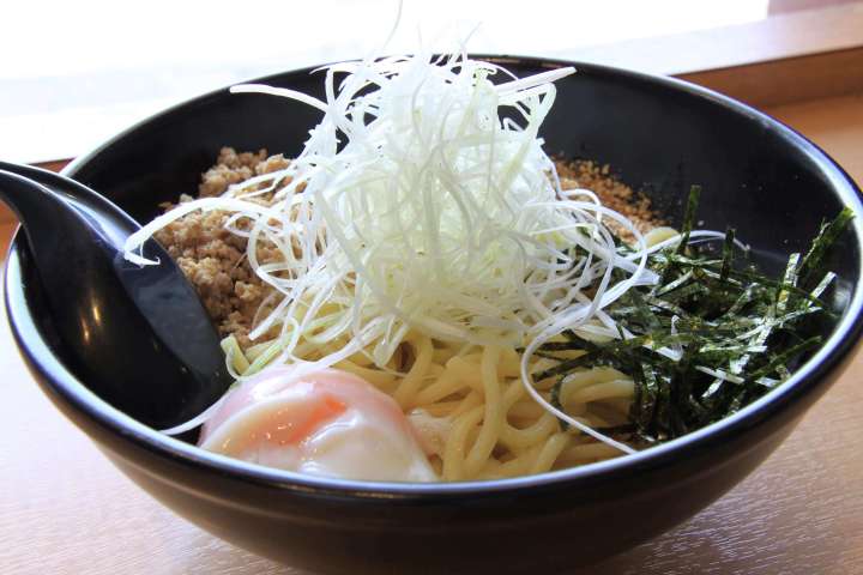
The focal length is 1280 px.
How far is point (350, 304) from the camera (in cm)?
30.3
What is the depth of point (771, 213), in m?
0.334
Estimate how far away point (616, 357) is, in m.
0.295
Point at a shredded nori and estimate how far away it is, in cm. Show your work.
Pixel: (706, 332)
Opposite edges: (557, 406), (852, 217)
Span in pixels = √((852 − 557)² + (406 − 217)²) = 350 px
True span ≈ 8.1 cm
Distance = focal length × true span ÷ span in pixels = 1280 × 8.1 ÷ 350 = 29.6 cm
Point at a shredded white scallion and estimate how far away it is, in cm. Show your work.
Pixel: (427, 216)
Opposite edges: (154, 221), (695, 235)
Span in pixels = √((695 − 154)² + (235 − 221)²) = 541 px
True span ≈ 12.8 cm
Distance = focal length × true span ÷ span in pixels = 1280 × 12.8 ÷ 541 = 30.3 cm
